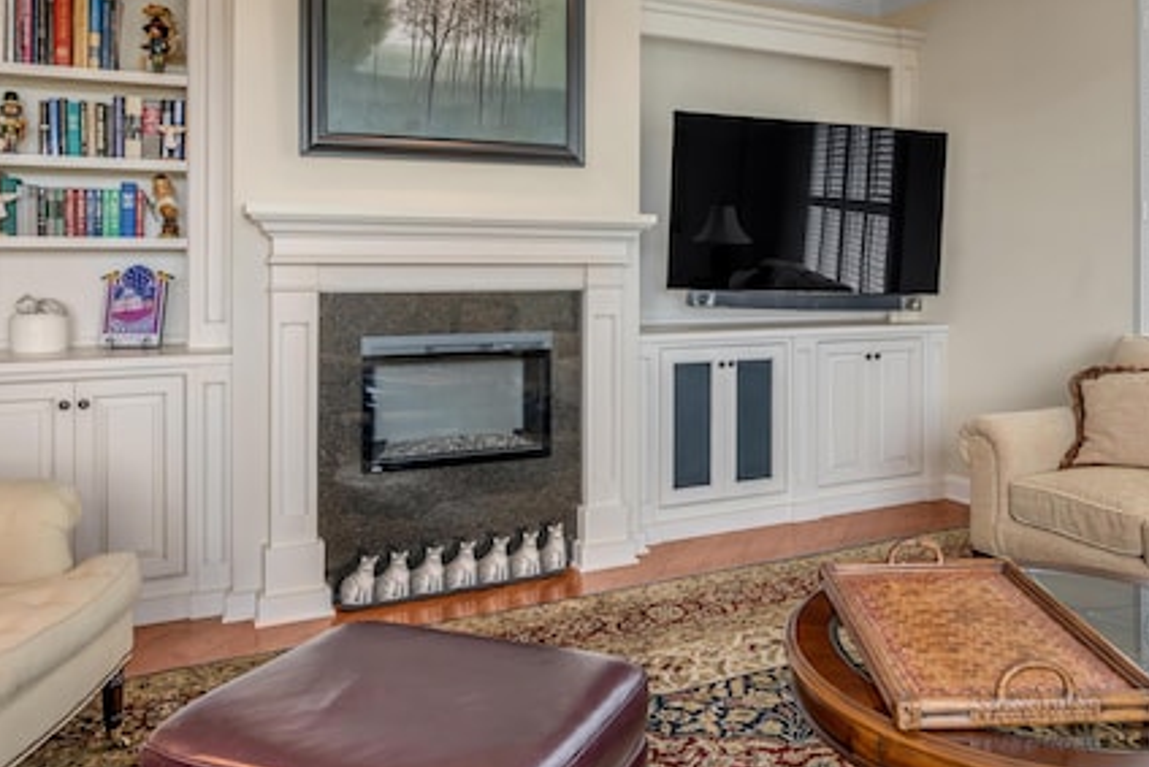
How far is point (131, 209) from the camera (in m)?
3.54
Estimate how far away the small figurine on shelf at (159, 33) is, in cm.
357.2
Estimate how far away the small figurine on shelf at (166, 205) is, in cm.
356.6
